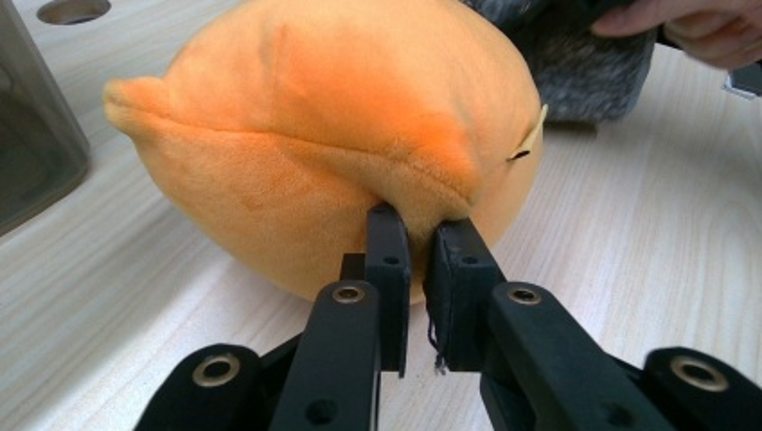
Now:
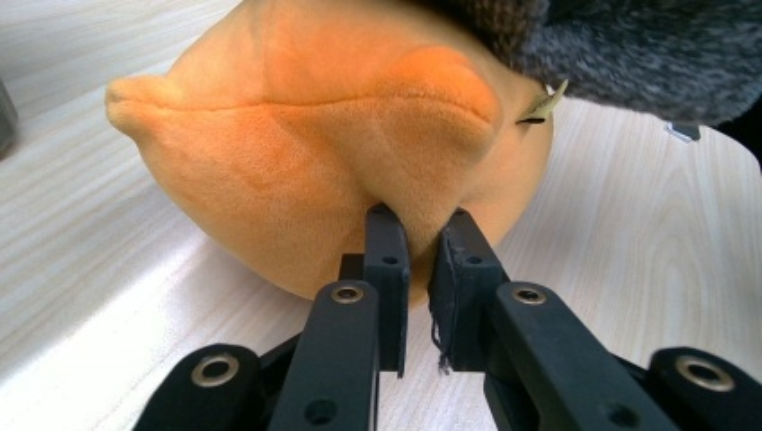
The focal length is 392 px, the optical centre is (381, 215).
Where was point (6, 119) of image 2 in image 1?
[81, 149]
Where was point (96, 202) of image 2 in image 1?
[156, 214]
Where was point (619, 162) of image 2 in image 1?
[667, 129]
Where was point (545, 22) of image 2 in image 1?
moved
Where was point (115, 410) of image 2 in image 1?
hidden
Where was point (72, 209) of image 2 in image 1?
[138, 222]
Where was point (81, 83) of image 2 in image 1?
hidden
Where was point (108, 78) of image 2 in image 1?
hidden
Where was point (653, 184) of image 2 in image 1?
[708, 148]
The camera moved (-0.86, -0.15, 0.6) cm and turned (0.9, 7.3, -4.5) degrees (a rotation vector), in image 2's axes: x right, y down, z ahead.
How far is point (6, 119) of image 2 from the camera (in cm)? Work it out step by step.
In image 1: (81, 149)
Lens distortion: small
Corrected for the turn = (81, 149) rotated by (-0.9, -7.3, 4.5) degrees = (1, 120)
Disparity in x = 1 - 6 = -5 px, too small to triangulate
Depth ≈ 16.4 cm
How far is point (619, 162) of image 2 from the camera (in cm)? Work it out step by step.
In image 1: (667, 129)
Lens distortion: small
Corrected for the turn = (667, 129) rotated by (-0.9, -7.3, 4.5) degrees = (601, 161)
Disparity in x = 601 - 619 = -18 px
Pixels from centre = 601 - 381 = 220 px
Depth = (focal length · move right - pixels from centre · move ahead) / disparity = (392 · (-0.86) - 220 · 0.6) / (-18) = (-337.12 - 132) / (-18) = -469.12 / (-18) = 26.1 cm
